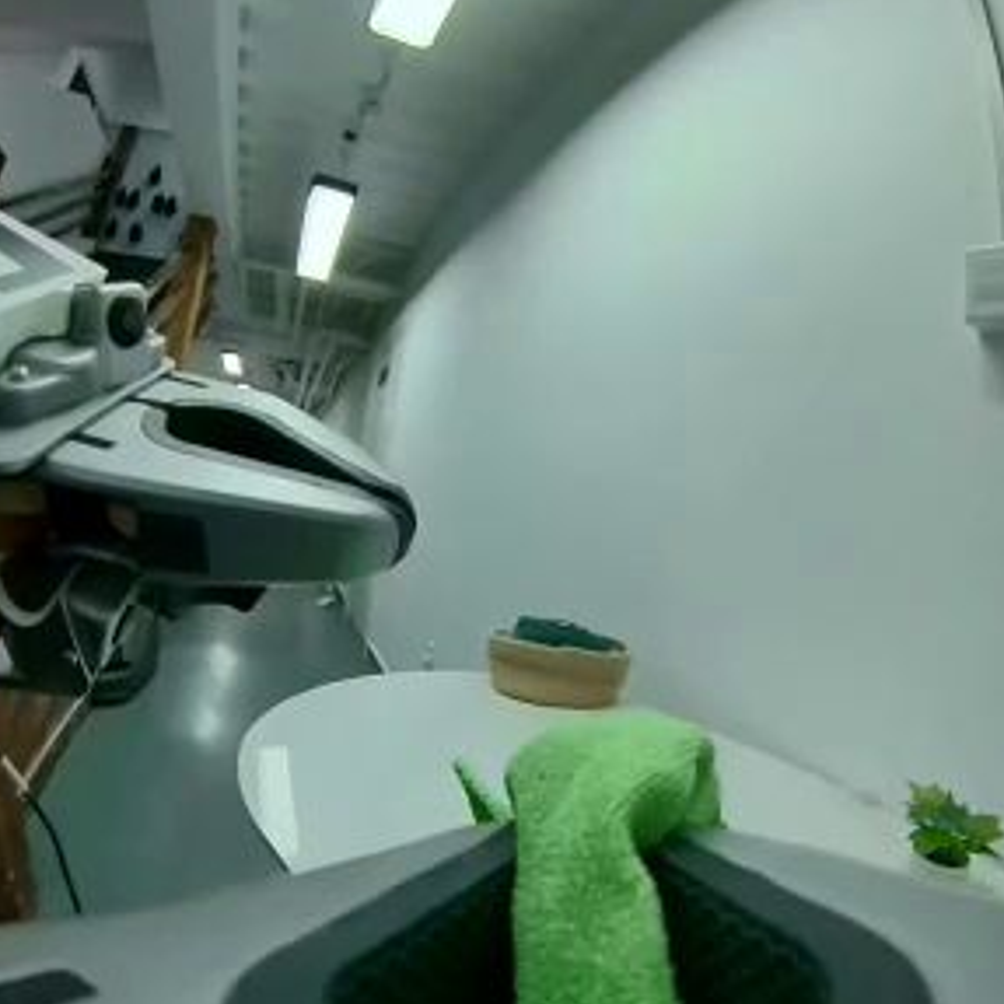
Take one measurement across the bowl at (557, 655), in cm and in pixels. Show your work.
Physical size: about 19.8 cm
Edges: (492, 665), (623, 685)
Size in pixels = sqrt((623 - 492)^2 + (685 - 665)^2) = 133 px
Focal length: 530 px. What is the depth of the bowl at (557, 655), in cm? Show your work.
Distance = focal length * physical size / size in pixels = 530 * 19.8 / 133 = 78.9 cm
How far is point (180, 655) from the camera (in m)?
2.476
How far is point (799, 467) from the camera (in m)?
0.674
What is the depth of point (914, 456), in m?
0.537
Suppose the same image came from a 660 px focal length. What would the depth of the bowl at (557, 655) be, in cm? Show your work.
Distance = focal length * physical size / size in pixels = 660 * 19.8 / 133 = 98.3 cm
